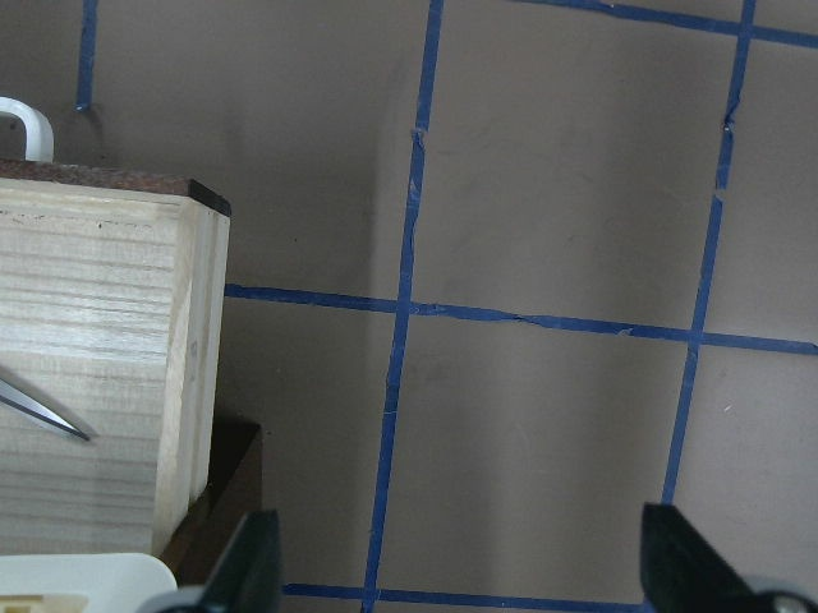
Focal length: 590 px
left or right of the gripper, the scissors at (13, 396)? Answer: Left.
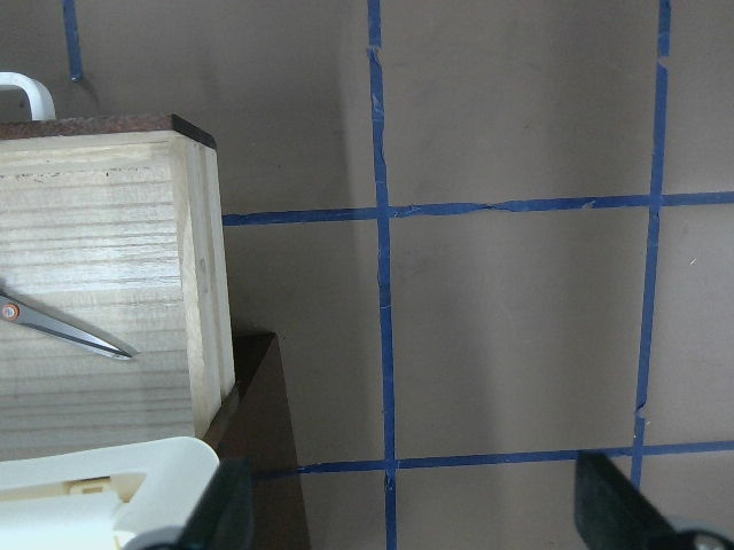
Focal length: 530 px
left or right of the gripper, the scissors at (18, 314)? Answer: Left.
